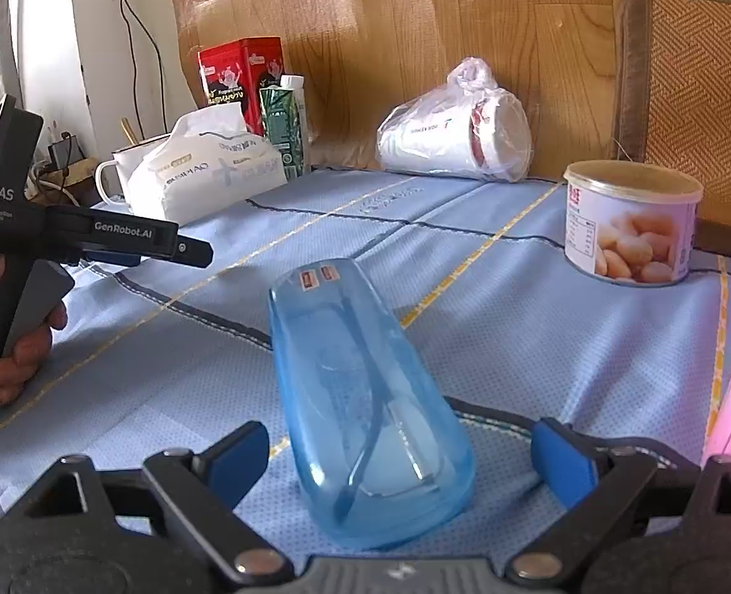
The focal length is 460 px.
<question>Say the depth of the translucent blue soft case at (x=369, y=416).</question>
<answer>12.9 cm</answer>
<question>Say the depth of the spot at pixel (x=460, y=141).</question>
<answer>43.8 cm</answer>
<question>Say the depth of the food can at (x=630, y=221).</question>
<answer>22.3 cm</answer>
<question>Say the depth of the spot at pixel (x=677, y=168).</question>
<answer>38.2 cm</answer>
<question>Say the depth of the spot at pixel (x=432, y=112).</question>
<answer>47.8 cm</answer>
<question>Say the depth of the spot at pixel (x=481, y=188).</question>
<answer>43.4 cm</answer>
